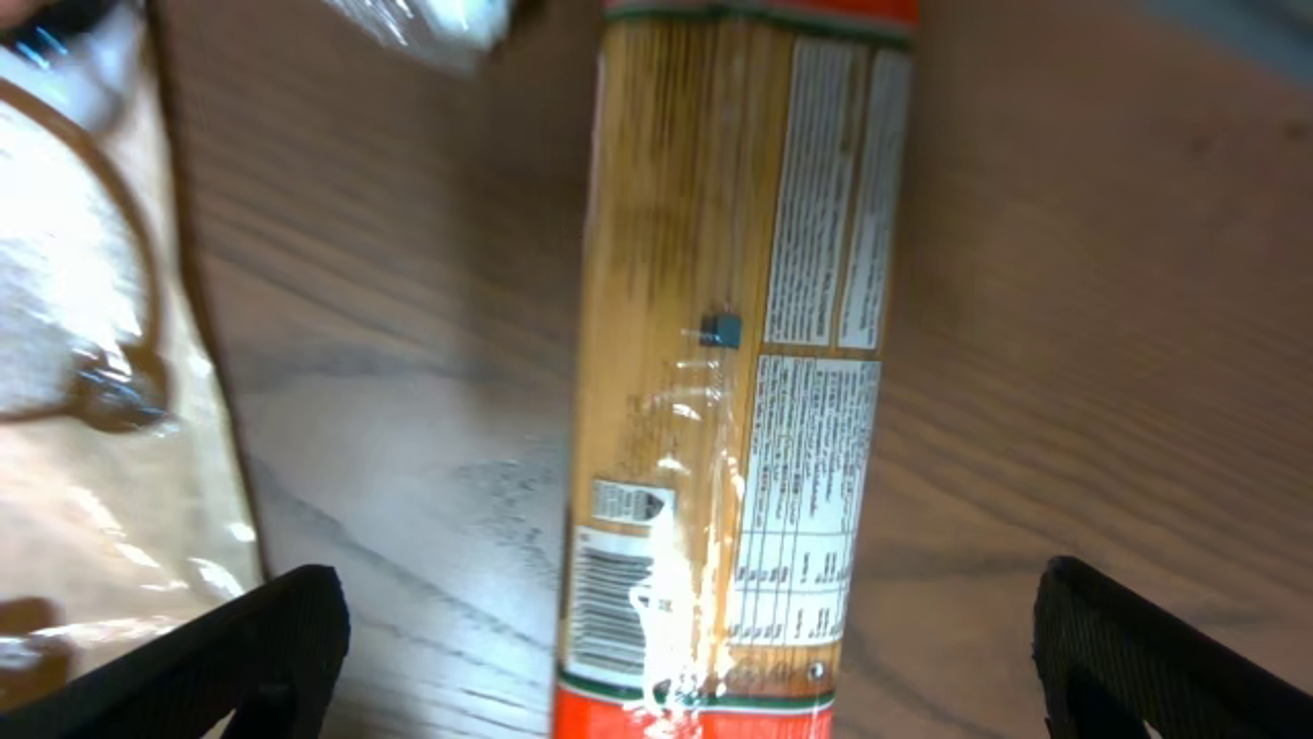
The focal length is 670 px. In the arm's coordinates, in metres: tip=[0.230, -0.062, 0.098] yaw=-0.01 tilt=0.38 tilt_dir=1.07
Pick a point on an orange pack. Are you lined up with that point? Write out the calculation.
Orange pack: pixel (749, 134)
Going straight down, the gripper lands at: (600, 462)
Error right in the picture ≈ 0.035 m
Error up in the picture ≈ 0.082 m
Picture right, in the arm's axes = (cos(yaw), sin(yaw)) = (cos(-0.01), sin(-0.01)) = (1.000, -0.010)
Picture up, in the arm's axes = (-sin(yaw), cos(yaw)) = (0.010, 1.000)
Move = error right × picture right + error up × picture up = 0.035 × (1.000, -0.010) + 0.082 × (0.010, 1.000) = (0.036, 0.082) m
New position = tip + move = (0.230, -0.062) + (0.036, 0.082) = (0.266, 0.020) m
Length of the move = √(0.036² + 0.082²) = 0.090 m
Lined up (within 0.02 m)? 0.090 ≥ 0.02, so no
